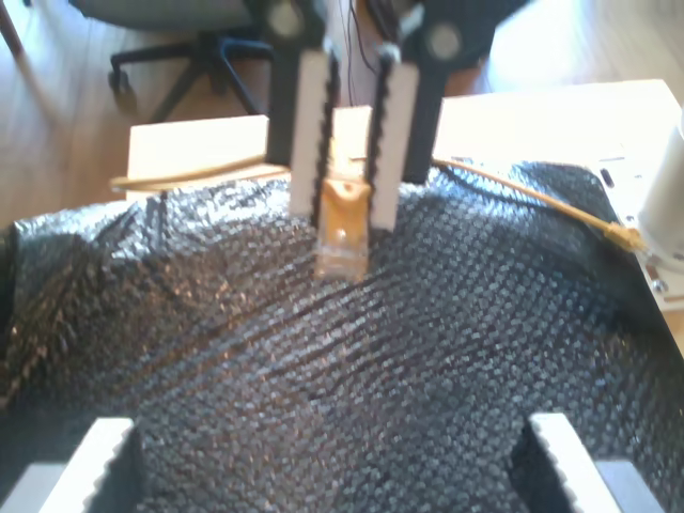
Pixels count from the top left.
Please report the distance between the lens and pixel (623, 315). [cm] 48.4 cm
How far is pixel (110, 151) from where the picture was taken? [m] 1.708 m
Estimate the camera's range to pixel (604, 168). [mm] 653 mm
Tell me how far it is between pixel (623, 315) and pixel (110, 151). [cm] 150.5 cm
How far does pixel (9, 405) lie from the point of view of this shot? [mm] 444 mm
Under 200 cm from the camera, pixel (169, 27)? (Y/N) Y
